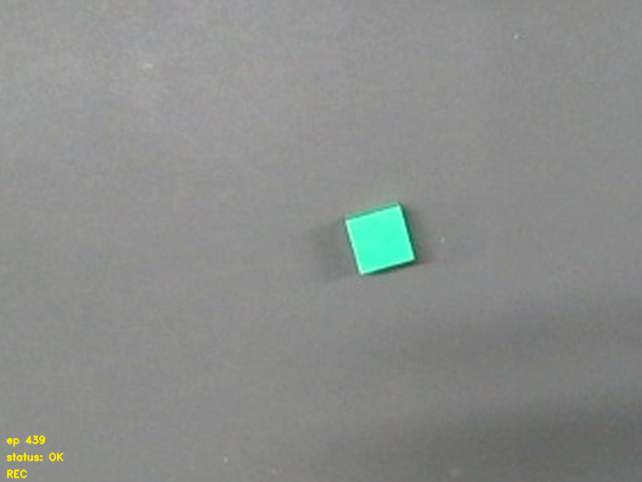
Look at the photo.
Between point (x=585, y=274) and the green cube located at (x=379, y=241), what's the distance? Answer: 14.1 centimetres.
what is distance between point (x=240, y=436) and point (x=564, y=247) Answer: 25.3 centimetres.
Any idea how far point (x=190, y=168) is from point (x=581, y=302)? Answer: 27.4 centimetres.
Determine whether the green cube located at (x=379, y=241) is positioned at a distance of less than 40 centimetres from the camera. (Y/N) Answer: N.
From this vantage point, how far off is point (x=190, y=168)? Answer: 56.4 centimetres.
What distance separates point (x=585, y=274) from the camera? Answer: 56.3 centimetres.
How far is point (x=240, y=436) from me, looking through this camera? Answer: 58.1 centimetres.
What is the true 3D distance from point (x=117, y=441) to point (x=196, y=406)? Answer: 6.1 centimetres.
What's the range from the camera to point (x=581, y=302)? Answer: 56.5 centimetres.
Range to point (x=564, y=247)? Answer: 56.2 centimetres.
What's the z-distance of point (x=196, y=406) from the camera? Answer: 58.0 centimetres.
